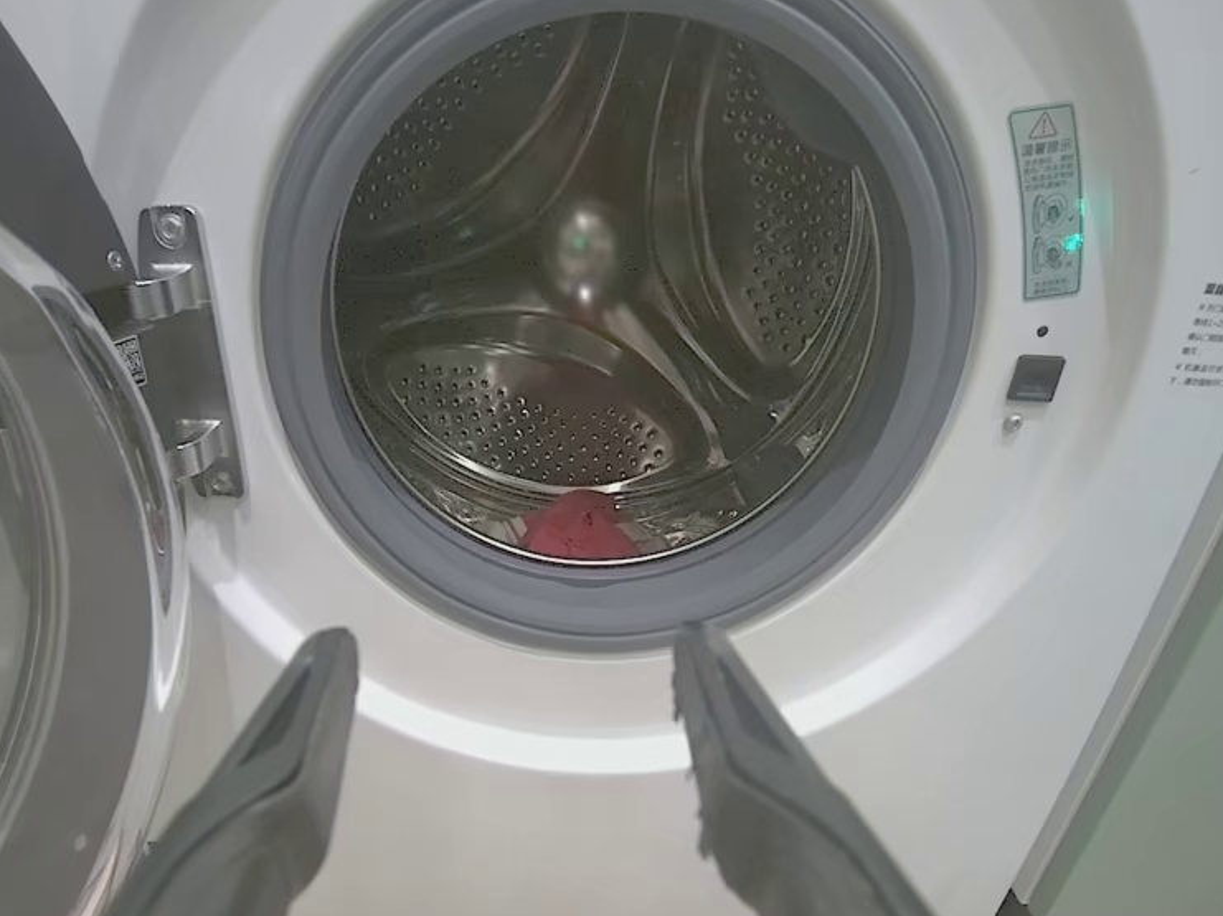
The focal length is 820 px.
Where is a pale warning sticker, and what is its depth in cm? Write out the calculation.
Position in the image: (1043, 200)
Opposite edges: (1041, 106), (1058, 297)
Span in pixels = √((1058 − 1041)² + (297 − 106)²) = 192 px
Real span ≈ 8.2 cm
Distance from the camera = focal length × real span ÷ span in pixels = 820 × 8.2 ÷ 192 = 35.0 cm
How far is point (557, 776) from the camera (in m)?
0.509
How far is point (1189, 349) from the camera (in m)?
0.357
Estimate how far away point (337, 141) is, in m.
0.345
